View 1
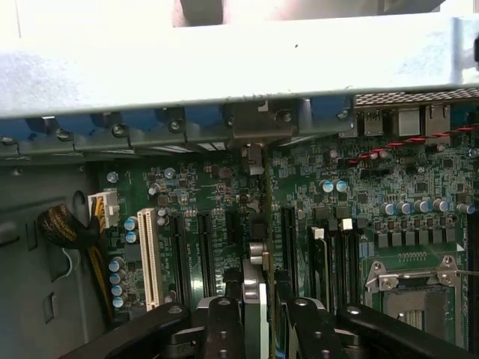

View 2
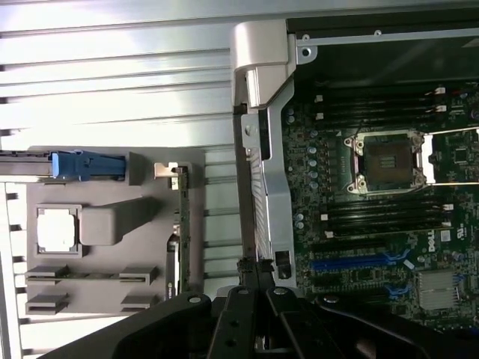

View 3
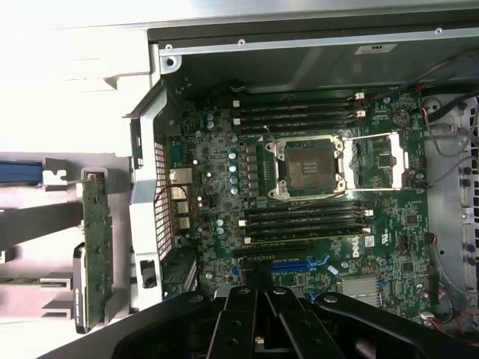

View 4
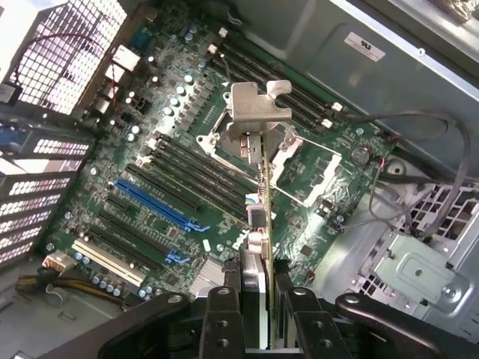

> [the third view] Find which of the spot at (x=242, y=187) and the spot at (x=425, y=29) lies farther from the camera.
the spot at (x=242, y=187)
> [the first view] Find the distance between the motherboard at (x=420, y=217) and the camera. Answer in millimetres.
222 mm
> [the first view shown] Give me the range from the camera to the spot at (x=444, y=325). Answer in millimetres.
228 mm
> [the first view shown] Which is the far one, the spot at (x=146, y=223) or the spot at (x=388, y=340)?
the spot at (x=146, y=223)
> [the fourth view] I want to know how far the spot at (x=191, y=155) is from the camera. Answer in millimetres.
322 mm
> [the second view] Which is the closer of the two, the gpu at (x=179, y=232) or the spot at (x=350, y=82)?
the gpu at (x=179, y=232)
